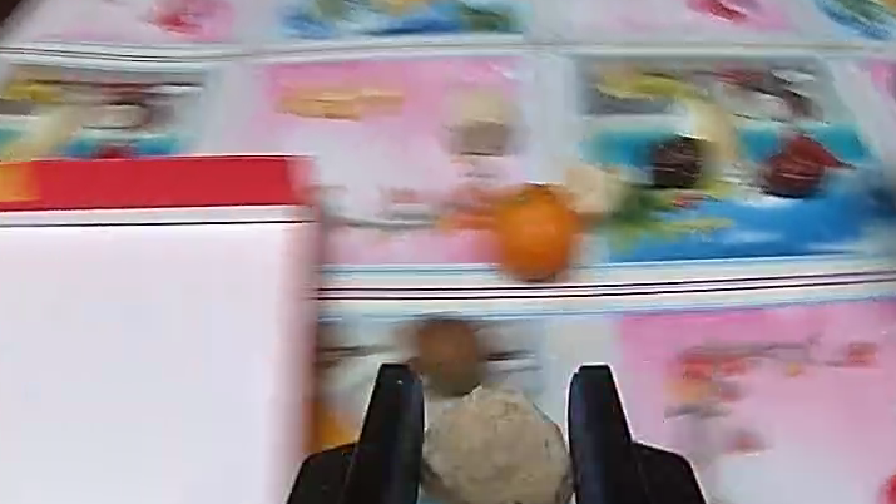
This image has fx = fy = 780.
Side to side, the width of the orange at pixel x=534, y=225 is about 2.7 cm.
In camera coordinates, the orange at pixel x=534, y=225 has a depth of 24.1 cm.
